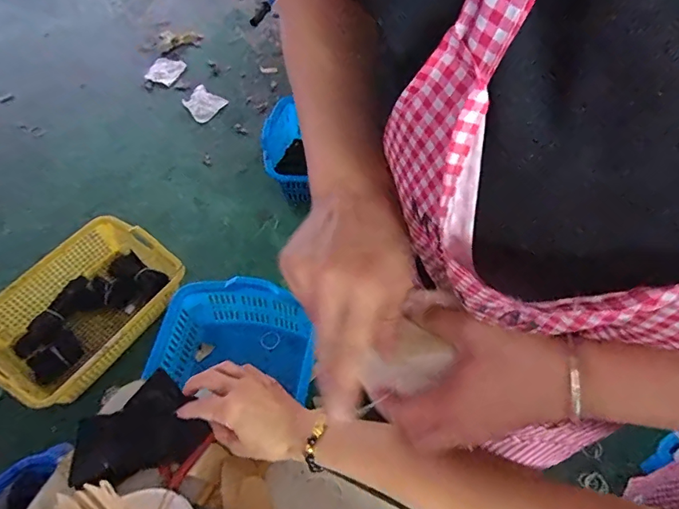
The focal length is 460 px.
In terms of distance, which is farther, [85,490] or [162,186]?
[162,186]

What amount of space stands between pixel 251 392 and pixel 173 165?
1.455 metres

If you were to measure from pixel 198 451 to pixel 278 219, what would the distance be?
3.713ft

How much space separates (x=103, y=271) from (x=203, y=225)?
331 mm

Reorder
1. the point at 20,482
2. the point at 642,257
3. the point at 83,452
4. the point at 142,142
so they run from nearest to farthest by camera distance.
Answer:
1. the point at 642,257
2. the point at 83,452
3. the point at 20,482
4. the point at 142,142

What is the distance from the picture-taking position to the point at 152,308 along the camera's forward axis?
129.6cm

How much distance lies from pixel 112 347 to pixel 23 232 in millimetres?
717

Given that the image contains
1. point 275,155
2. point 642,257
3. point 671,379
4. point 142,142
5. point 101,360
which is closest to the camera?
point 642,257

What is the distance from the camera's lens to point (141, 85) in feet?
6.544

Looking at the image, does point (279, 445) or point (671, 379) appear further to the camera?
point (279, 445)

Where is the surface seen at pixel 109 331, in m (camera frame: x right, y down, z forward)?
(-0.694, 0.230, 1.405)

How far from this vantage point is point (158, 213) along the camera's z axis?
1565 mm

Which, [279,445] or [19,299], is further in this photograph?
[19,299]

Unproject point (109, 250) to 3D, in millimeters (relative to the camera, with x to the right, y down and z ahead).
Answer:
(-720, -12, 1448)

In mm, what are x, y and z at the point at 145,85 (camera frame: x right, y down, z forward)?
(-834, -730, 1974)

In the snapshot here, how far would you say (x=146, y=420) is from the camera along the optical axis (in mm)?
490

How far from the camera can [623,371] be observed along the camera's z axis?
25.2 centimetres

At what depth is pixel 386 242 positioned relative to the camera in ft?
0.982

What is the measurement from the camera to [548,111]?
182mm

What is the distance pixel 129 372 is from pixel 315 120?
1327mm

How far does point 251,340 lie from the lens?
135.0 centimetres

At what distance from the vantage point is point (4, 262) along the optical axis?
1.659m

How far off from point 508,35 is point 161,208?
5.136ft
